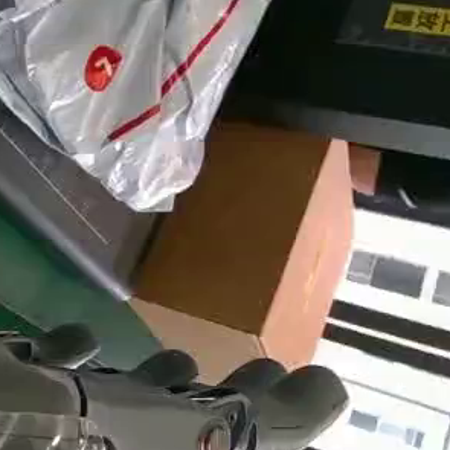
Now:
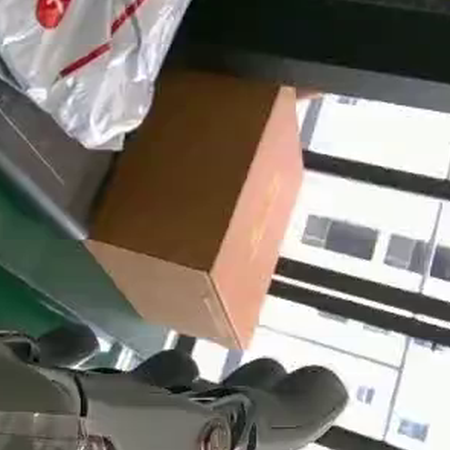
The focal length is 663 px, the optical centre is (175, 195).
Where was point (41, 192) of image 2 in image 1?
[86, 254]
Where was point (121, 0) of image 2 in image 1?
[172, 60]
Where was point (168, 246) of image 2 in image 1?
[215, 303]
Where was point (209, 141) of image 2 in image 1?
[259, 194]
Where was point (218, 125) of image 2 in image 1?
[268, 178]
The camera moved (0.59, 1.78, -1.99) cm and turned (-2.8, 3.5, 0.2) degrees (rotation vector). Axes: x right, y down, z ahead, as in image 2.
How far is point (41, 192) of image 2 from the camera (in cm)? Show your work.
Same point in image 1: (86, 254)
Lens distortion: small
Corrected for the turn = (86, 254) rotated by (2.8, -3.5, -0.2) degrees = (45, 222)
Disparity in y = 222 - 192 = 30 px
Pixels from centre = 222 - 195 = 27 px
Depth = (focal length * move down - pixels from centre * move ahead) / disparity = (663 * 1.78 - 27 * (-1.99)) / 30 = (1180.14 - (-53.73)) / 30 = 1233.87 / 30 = 41.1 cm
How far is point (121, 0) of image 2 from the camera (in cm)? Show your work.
Same point in image 1: (172, 60)
Lens distortion: small
Corrected for the turn = (172, 60) rotated by (2.8, -3.5, -0.2) degrees = (131, 26)
Disparity in y = 26 - 0 = 26 px
Pixels from centre = 26 - 195 = -169 px
Depth = (focal length * move down - pixels from centre * move ahead) / disparity = (663 * 1.78 - (-169) * (-1.99)) / 26 = (1180.14 - 336.31) / 26 = 843.83 / 26 = 32.5 cm
